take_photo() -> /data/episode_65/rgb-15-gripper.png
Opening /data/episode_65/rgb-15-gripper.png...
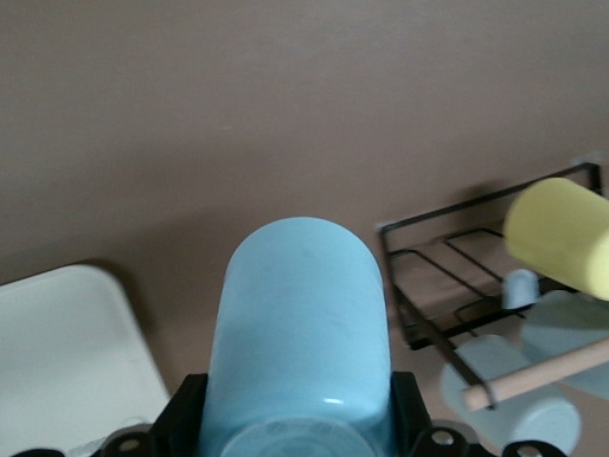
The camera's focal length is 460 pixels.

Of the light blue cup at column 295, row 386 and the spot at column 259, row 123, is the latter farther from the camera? Yes.
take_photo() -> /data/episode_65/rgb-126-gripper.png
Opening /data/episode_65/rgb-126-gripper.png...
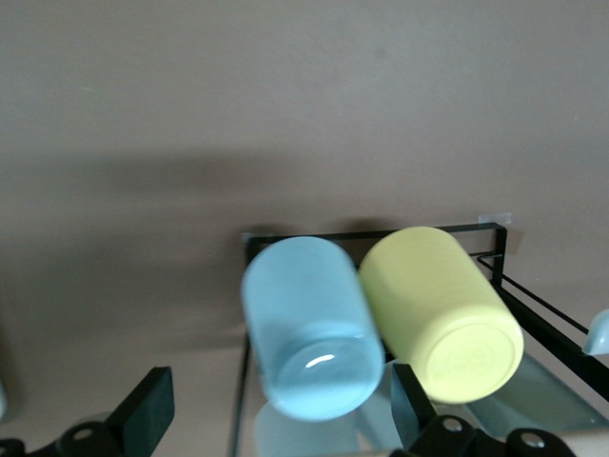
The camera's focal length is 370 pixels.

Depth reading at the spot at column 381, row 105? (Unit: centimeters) 29.4
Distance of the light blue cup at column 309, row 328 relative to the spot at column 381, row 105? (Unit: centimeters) 19.9
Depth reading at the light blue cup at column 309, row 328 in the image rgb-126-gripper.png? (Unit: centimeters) 17.5
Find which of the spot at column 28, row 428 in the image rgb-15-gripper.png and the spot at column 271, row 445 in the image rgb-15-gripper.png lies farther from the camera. spot at column 28, row 428 in the image rgb-15-gripper.png
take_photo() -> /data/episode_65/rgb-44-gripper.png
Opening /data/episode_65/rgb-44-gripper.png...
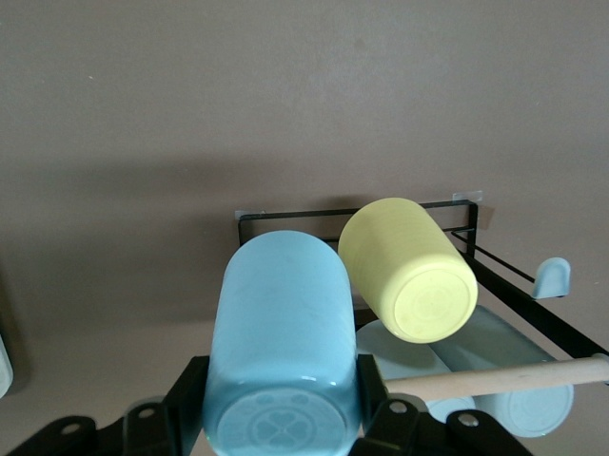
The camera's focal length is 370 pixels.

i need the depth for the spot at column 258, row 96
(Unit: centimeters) 31.3
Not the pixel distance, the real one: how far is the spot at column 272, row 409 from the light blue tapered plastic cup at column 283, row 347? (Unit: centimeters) 1.8
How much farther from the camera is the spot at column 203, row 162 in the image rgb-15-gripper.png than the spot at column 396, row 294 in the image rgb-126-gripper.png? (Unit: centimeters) 18.3
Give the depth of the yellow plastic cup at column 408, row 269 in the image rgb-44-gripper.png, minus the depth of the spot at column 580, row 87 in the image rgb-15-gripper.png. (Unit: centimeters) -22.3
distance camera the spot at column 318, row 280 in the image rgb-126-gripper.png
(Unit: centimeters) 20.0
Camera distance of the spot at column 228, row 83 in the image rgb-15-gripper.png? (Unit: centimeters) 36.9
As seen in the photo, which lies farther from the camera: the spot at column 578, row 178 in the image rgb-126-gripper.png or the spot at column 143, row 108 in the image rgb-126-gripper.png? spot at column 578, row 178 in the image rgb-126-gripper.png
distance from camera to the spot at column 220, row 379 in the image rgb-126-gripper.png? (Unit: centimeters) 35.5
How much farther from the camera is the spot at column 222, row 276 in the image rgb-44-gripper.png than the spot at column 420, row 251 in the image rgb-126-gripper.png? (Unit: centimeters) 14.4
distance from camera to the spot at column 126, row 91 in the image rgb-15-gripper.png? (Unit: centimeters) 35.9
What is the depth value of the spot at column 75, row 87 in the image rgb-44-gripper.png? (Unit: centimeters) 29.5
